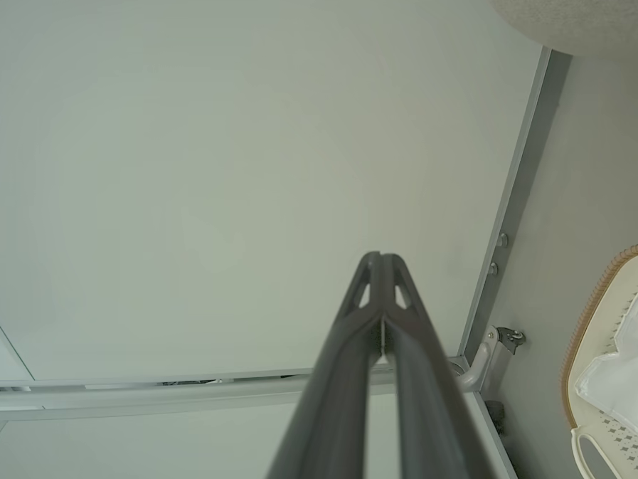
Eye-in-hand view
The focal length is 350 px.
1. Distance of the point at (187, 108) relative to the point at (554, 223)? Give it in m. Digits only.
0.753
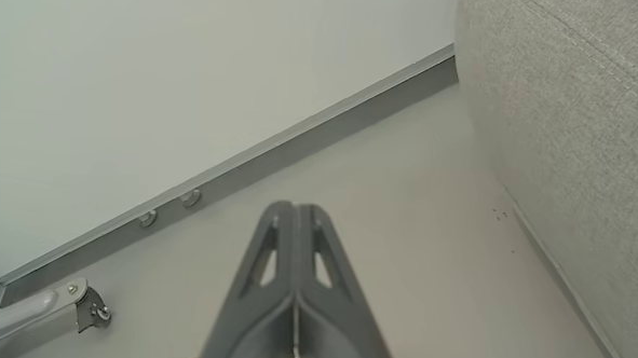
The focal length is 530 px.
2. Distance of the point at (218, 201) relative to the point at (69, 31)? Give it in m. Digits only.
0.363
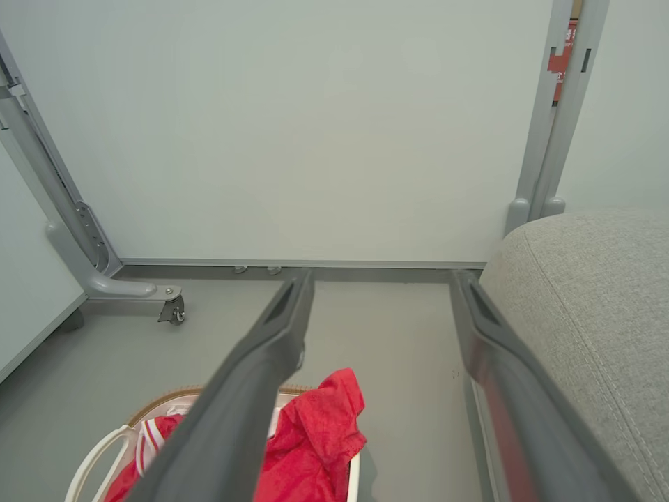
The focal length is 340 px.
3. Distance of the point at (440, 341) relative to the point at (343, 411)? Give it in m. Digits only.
0.343
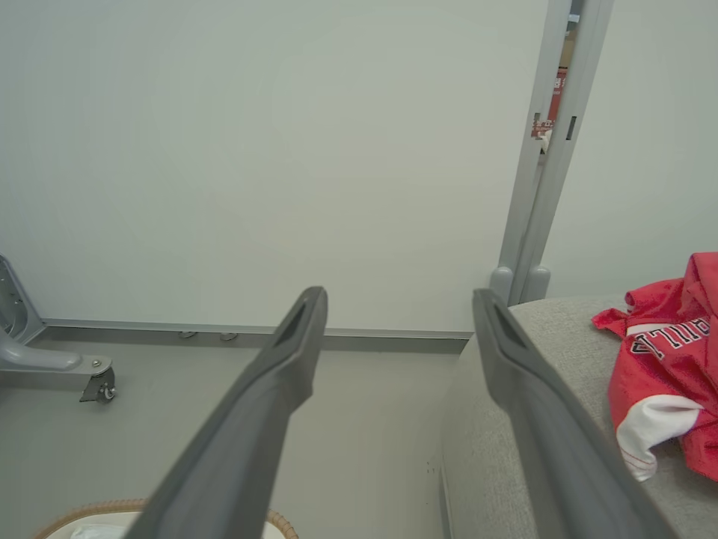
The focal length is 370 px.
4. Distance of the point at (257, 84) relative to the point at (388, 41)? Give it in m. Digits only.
0.197
